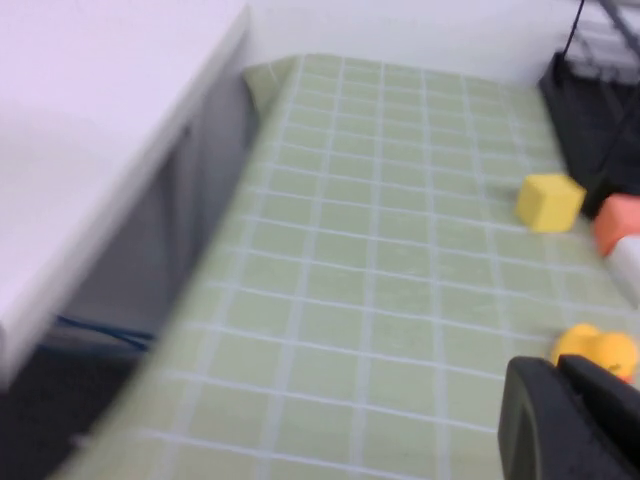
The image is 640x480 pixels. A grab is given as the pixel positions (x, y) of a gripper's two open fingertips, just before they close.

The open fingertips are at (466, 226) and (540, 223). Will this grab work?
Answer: No

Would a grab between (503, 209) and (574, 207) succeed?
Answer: Yes

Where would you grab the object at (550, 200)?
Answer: [[507, 196], [567, 233]]

